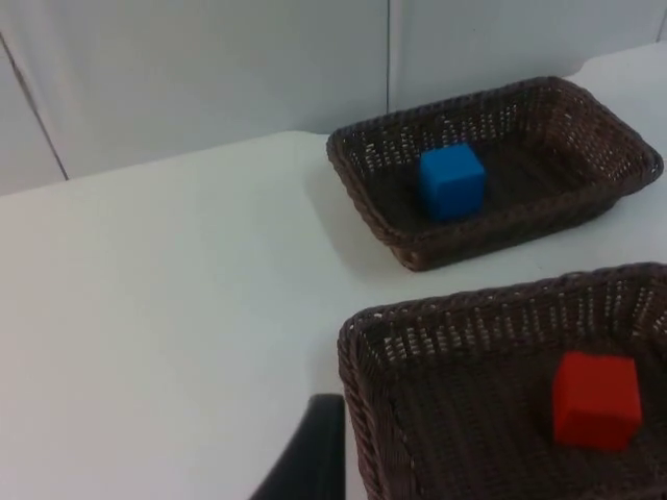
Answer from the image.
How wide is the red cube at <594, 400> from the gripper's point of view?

roughly 6.2 centimetres

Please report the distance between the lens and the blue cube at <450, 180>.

roughly 60.4 centimetres

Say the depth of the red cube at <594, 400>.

roughly 44.3 centimetres

